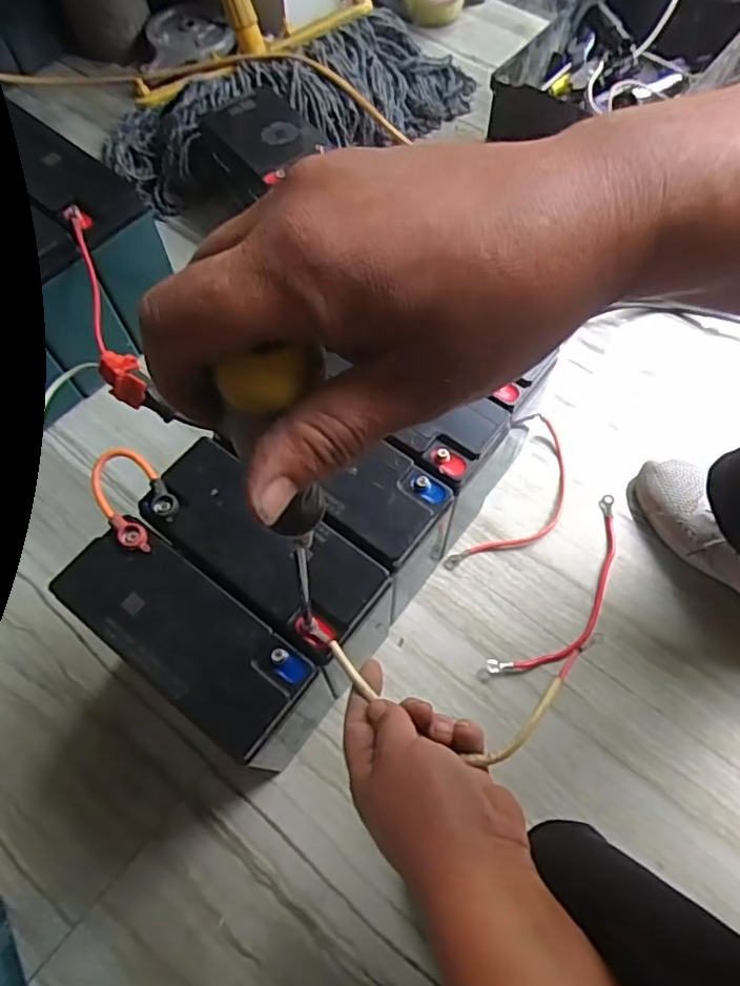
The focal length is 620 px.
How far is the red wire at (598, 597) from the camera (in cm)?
58.7
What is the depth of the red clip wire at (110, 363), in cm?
57.3
